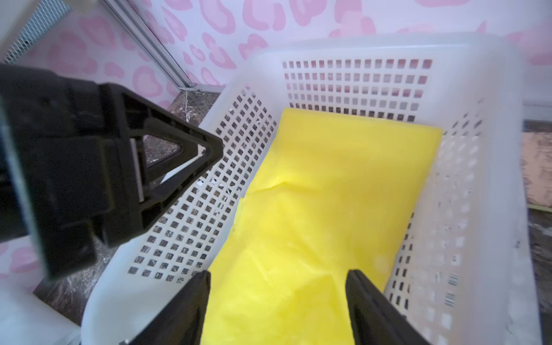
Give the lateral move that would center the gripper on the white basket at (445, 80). right: 158 mm
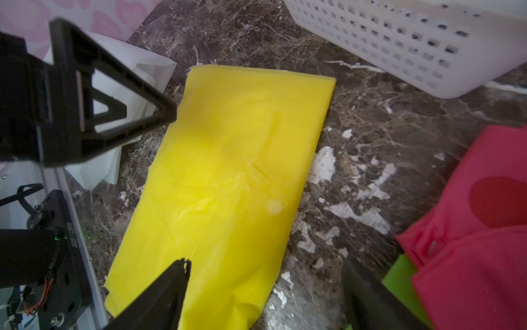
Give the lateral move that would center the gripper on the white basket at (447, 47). right: 114 mm
